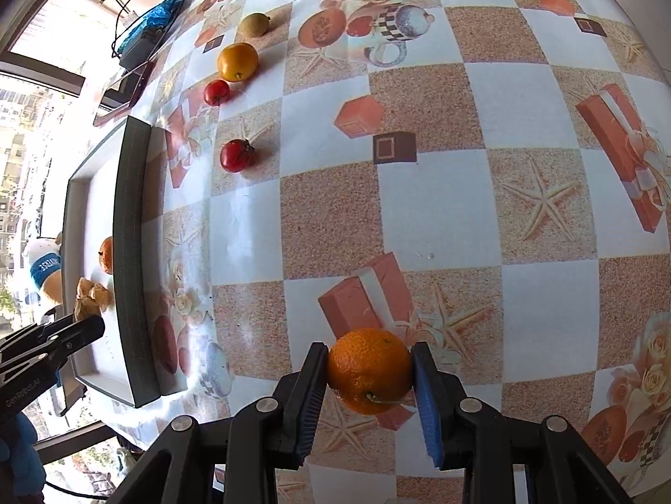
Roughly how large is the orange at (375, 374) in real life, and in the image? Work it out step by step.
True size ≈ 3.1 cm
Endpoints: (341, 336), (397, 400)
Size in pixels = sqrt((397 - 341)^2 + (400 - 336)^2) = 85 px
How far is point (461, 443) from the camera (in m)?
0.064
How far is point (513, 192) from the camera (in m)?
0.162
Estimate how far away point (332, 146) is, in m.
0.190
